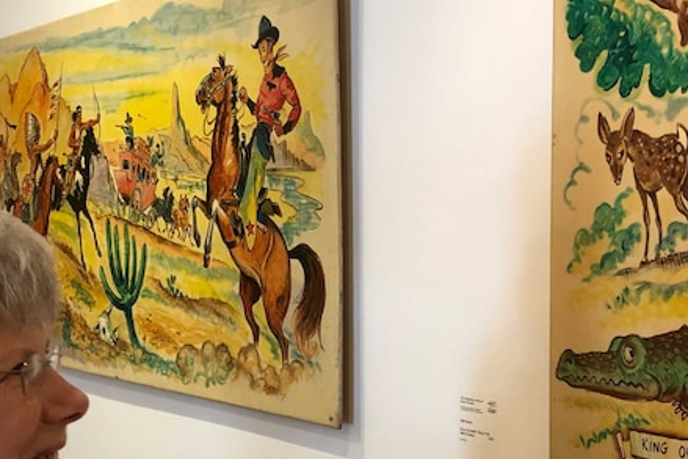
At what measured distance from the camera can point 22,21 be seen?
240 centimetres

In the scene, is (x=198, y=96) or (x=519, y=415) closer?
(x=519, y=415)

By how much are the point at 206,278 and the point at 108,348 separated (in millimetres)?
460

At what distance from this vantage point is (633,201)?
1.06 meters

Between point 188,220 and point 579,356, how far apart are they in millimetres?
916

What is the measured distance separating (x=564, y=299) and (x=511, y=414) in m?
0.21

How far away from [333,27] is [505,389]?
65 centimetres

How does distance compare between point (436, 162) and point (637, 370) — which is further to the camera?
point (436, 162)

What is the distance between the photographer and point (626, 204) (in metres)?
1.07

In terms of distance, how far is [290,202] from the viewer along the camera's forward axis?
156cm

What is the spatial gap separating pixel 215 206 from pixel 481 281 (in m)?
0.62

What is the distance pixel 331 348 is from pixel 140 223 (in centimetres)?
63

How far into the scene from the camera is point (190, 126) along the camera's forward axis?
1.77 m

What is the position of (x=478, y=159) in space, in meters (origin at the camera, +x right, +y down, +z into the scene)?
(0.20, -0.10, 1.29)

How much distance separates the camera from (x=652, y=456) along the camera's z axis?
1.04 metres

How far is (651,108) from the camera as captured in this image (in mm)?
1044

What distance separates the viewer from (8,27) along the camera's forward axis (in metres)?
2.45

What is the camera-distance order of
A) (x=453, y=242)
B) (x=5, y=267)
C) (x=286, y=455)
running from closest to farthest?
(x=5, y=267) < (x=453, y=242) < (x=286, y=455)

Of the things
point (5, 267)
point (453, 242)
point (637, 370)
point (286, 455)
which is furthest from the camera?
point (286, 455)

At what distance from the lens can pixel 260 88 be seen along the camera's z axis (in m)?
1.61

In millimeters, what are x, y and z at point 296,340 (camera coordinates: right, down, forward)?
(-79, 194, 1554)

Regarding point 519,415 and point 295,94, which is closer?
point 519,415

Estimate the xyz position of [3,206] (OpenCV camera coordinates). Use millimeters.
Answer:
(-858, -52, 2431)
